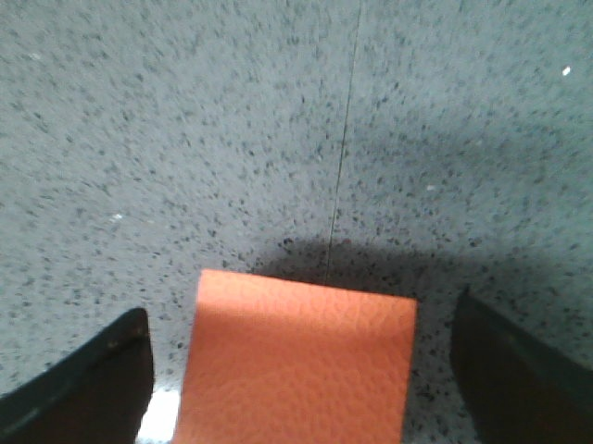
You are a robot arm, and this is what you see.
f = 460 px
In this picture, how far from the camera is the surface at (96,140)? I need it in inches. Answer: 8.3
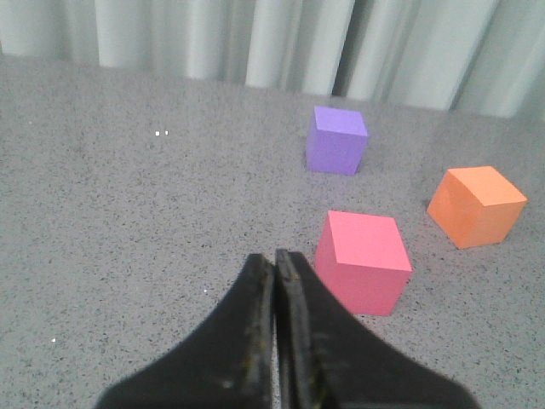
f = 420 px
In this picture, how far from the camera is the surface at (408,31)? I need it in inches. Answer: 26.8
